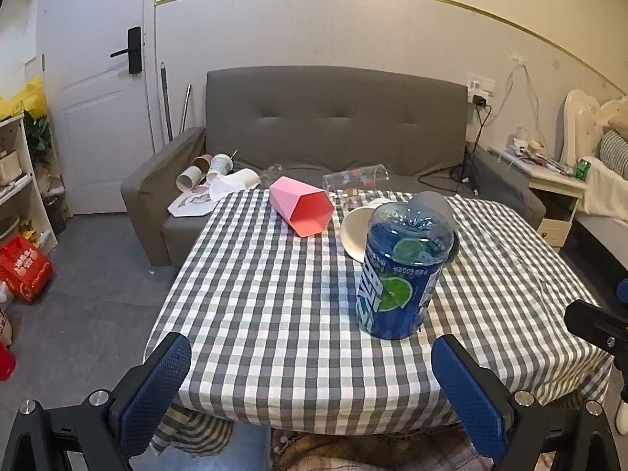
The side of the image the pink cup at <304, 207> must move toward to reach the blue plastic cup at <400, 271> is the right.
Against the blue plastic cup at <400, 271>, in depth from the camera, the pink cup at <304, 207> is farther.
